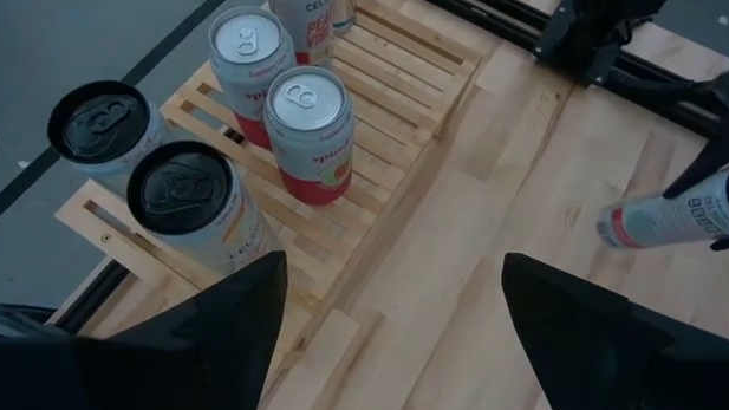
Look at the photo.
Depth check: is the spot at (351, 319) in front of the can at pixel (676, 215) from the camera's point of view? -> no
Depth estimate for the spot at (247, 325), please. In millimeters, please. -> ~77 mm
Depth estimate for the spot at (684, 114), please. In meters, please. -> ~0.61 m
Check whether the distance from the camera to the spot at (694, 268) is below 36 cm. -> no
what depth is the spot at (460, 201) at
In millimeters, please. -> ~551 mm
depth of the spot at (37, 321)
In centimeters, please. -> ~46 cm
